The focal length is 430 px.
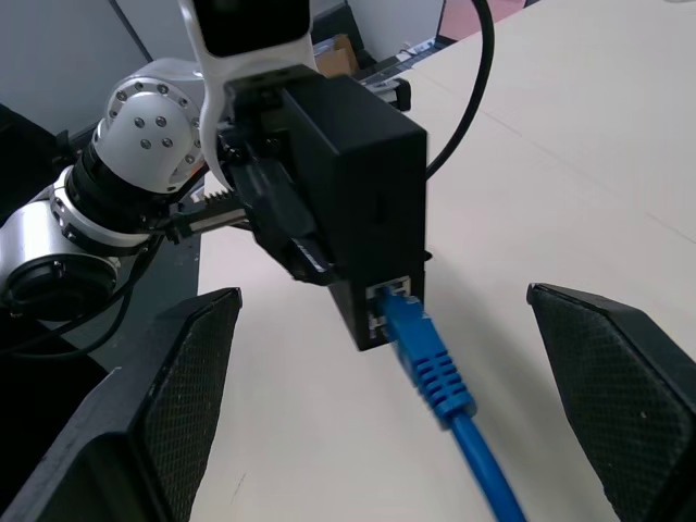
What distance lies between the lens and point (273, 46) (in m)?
0.151

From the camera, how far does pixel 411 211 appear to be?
0.103 m

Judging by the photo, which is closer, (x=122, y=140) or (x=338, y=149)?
(x=338, y=149)

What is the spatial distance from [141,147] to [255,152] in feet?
0.355

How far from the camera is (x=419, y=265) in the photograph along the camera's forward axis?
0.377 ft

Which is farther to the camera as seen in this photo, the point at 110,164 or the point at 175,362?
the point at 110,164

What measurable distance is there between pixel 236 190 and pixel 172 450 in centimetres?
10.1

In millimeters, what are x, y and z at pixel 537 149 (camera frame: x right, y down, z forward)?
(188, -107, 412)

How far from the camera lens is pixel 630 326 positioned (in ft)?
0.233

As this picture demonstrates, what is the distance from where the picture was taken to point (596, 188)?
1.145 feet

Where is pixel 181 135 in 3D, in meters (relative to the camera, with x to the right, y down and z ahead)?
(-0.083, -0.064, 0.219)

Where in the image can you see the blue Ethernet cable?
(434,358)

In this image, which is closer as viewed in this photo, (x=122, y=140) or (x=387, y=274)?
(x=387, y=274)

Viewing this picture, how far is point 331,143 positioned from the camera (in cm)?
9.2

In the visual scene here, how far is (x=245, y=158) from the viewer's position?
147 millimetres

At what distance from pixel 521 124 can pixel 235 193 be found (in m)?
0.386

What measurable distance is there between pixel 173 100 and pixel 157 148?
0.026 metres

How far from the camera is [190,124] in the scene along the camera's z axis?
0.719 feet
